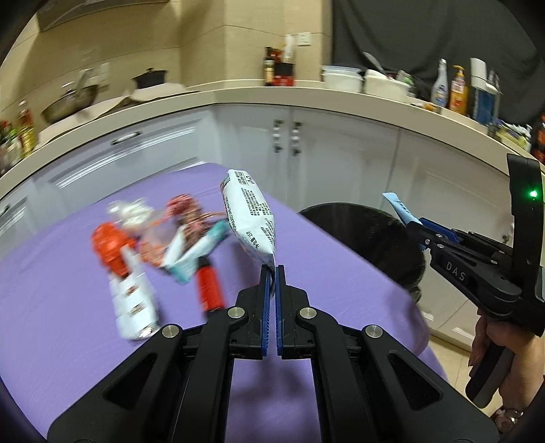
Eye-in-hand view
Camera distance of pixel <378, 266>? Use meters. 0.454 meters
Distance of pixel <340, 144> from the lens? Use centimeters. 55.8 centimeters
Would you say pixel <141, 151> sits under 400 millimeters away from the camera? no
